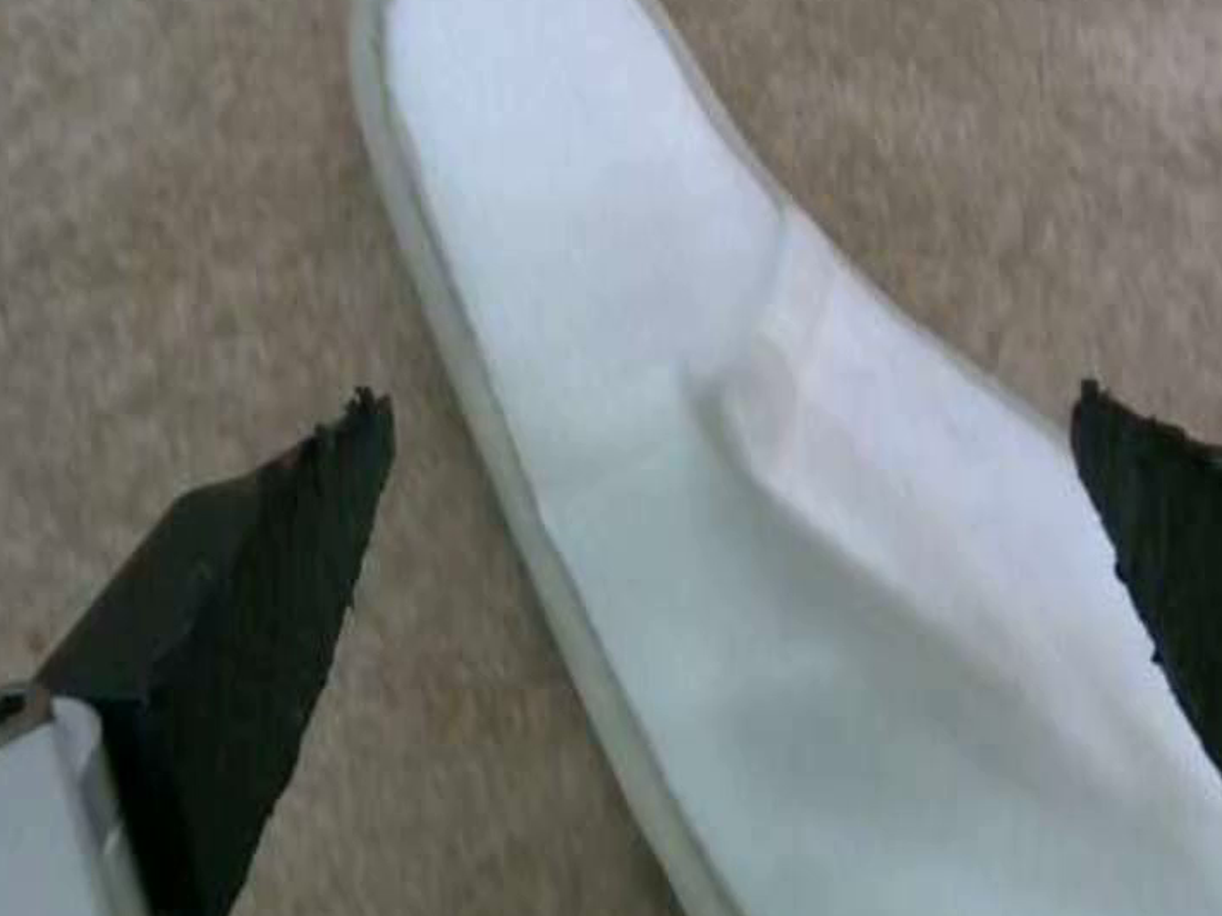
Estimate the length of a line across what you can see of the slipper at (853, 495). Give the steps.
Real span ~ 10.4 cm
Opposite edges: (571, 672), (1011, 397)
Span in the image = sqrt((1011 - 571)**2 + (672 - 397)**2) = 519 px
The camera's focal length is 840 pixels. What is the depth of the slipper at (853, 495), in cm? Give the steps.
Depth = focal length * real span / span in the image = 840 * 10.4 / 519 = 16.8 cm
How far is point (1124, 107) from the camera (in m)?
0.245
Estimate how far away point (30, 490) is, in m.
0.174
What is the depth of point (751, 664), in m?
0.149
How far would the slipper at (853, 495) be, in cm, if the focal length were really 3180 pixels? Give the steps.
Depth = focal length * real span / span in the image = 3180 * 10.4 / 519 = 63.7 cm
